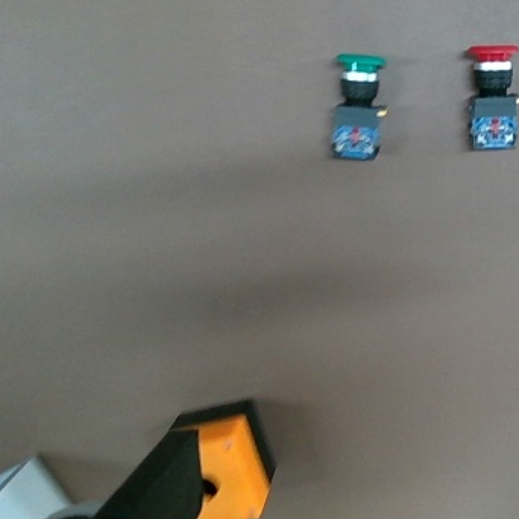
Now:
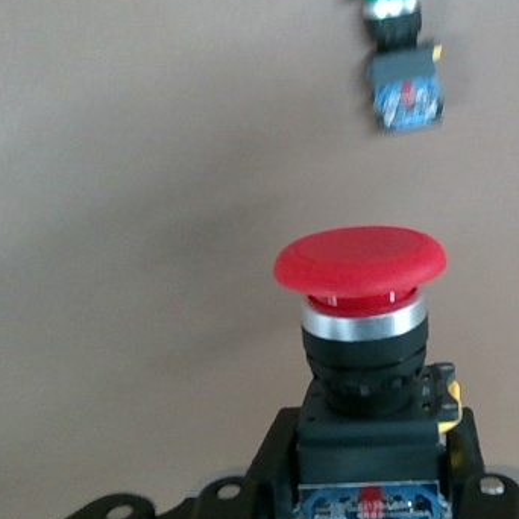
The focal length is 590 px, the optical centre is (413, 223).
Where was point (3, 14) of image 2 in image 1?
[118, 16]
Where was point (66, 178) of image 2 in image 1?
[119, 128]
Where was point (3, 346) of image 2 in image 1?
[36, 231]
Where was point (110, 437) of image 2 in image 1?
[83, 322]
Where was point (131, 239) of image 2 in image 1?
[147, 181]
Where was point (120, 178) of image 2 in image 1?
[154, 138]
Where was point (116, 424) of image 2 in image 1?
[91, 313]
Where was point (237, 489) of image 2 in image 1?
on the gripper
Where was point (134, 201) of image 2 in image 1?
[158, 156]
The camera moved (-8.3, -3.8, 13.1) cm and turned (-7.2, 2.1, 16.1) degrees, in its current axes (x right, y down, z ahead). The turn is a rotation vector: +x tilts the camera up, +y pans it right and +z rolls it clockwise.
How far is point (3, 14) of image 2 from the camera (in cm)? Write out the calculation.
Same point in image 1: (118, 16)
Lens distortion: too large to triangulate
Depth by eye ≈ 29.3 cm
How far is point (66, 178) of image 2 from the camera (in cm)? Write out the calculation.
Same point in image 1: (119, 128)
Lens distortion: small
With the camera's turn undone = (119, 128) rotated by (7.2, -2.1, -16.1) degrees = (59, 141)
Disparity in y = 141 - 178 = -37 px
Pixels from centre = 141 - 223 = -82 px
Depth = (focal length * move down - pixels from centre * move ahead) / disparity = (590 * (-3.8) - (-82) * 13.1) / (-37) = (-2242 - (-1074.2)) / (-37) = -1167.8 / (-37) = 31.6 cm
